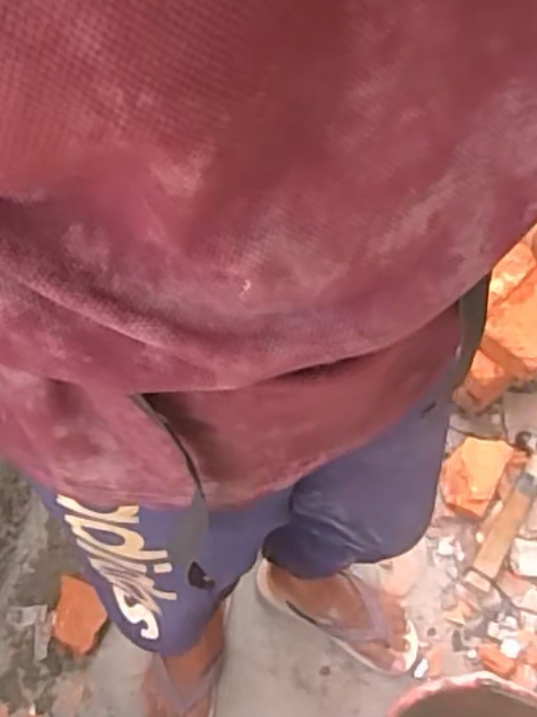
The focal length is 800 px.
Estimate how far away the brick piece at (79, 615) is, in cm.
114.5
